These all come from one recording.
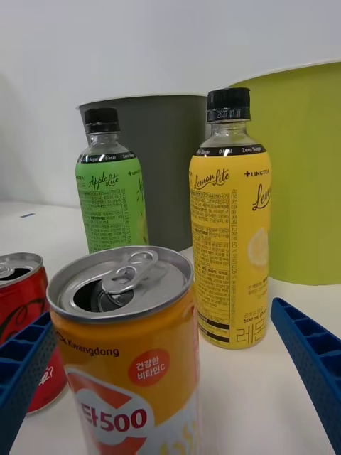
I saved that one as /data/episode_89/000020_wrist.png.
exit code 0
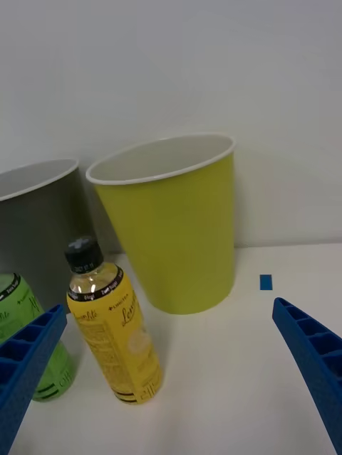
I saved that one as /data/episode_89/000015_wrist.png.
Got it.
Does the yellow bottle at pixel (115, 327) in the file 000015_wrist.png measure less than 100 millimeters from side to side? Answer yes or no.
Yes.

